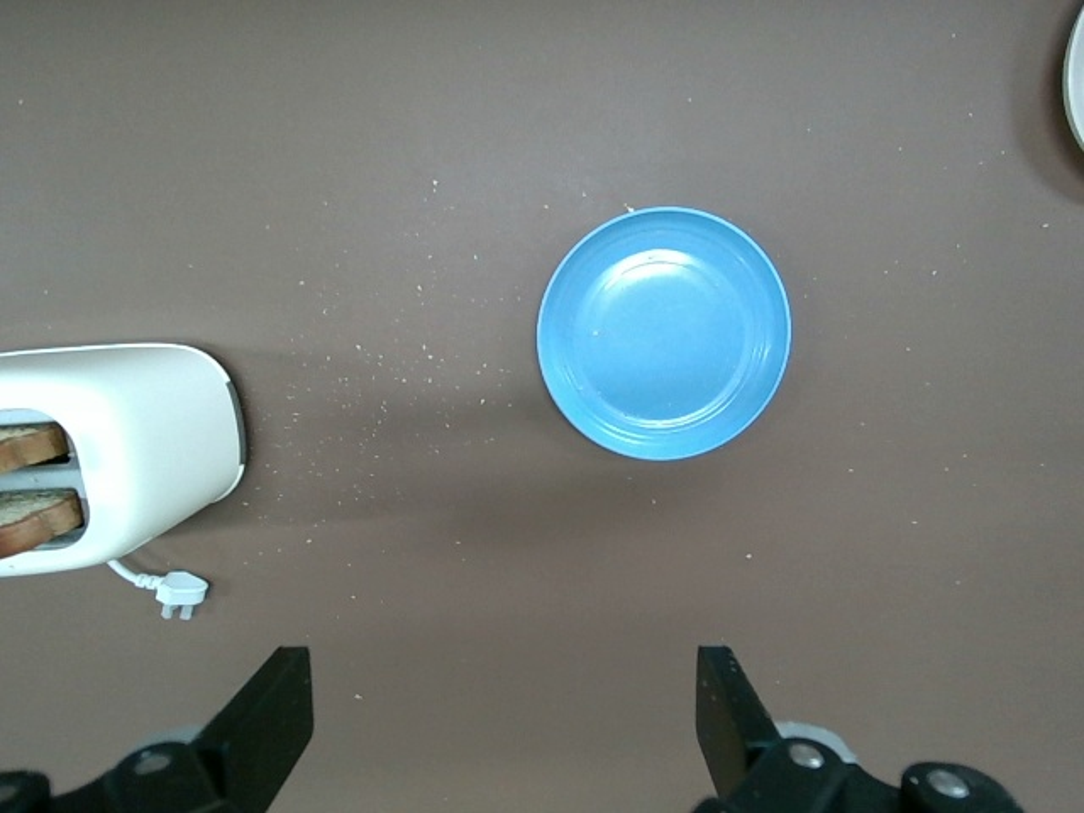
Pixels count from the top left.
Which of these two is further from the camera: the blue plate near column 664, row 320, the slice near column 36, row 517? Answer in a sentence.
Comparing how far the blue plate near column 664, row 320 and the slice near column 36, row 517 are from the camera, the farther is the blue plate.

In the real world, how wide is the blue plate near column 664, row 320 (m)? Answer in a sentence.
The real width of the blue plate near column 664, row 320 is roughly 0.198 m.

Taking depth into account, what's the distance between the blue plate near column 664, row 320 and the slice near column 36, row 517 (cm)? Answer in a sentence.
The Euclidean distance from the blue plate near column 664, row 320 to the slice near column 36, row 517 measures 43.8 cm.

